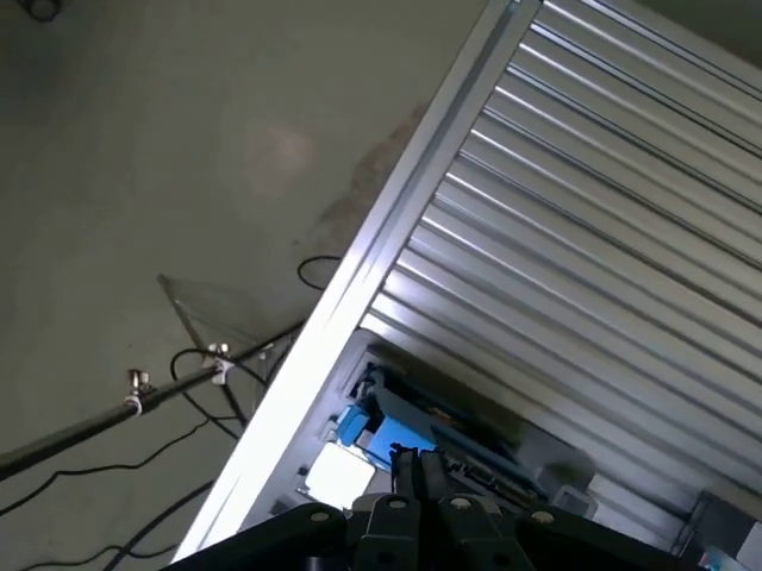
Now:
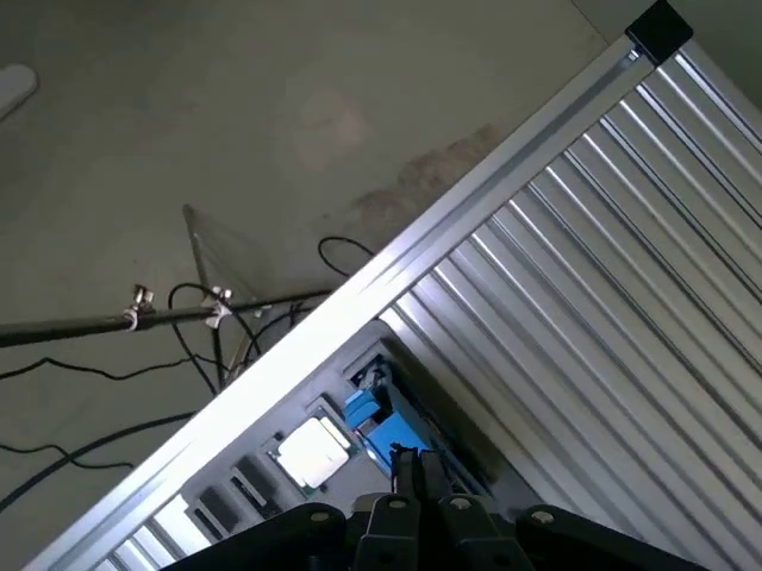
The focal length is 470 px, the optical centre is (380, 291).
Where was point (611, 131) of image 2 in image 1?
[522, 76]
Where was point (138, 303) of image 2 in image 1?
[137, 387]
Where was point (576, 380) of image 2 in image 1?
[570, 324]
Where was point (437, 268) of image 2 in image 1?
[400, 261]
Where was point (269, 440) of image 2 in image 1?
[295, 477]
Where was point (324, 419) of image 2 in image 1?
[339, 441]
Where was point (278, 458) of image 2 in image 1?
[308, 492]
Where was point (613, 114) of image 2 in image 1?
[518, 60]
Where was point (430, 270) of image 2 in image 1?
[394, 265]
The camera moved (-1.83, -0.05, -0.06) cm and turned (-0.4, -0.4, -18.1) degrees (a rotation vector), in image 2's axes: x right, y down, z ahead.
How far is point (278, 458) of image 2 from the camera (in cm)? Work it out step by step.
Same point in image 1: (308, 492)
Lens distortion: small
With the camera's turn undone = (308, 492) rotated by (0.4, 0.4, 18.1) degrees = (253, 456)
Parallax in x = 253 - 278 = -25 px
Pixels from centre = 253 - 380 = -127 px
Depth = (focal length · move right - pixels from centre · move ahead) / parallax = (470 · (-1.83) - (-127) · (-0.06)) / (-25) = (-860.1 - 7.62) / (-25) = -867.72 / (-25) = 34.7 cm
